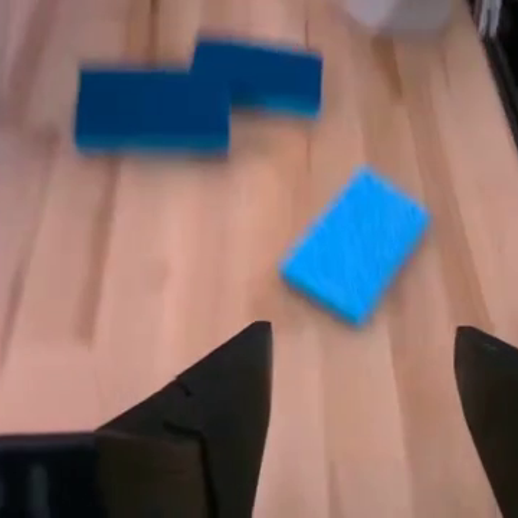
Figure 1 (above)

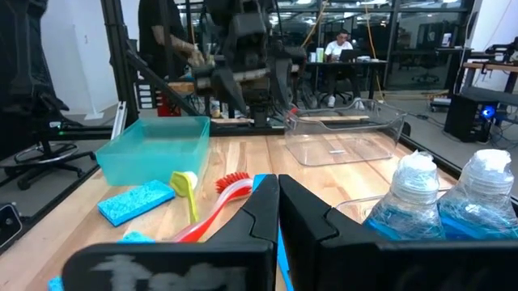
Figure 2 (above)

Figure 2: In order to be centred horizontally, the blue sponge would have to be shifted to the right.
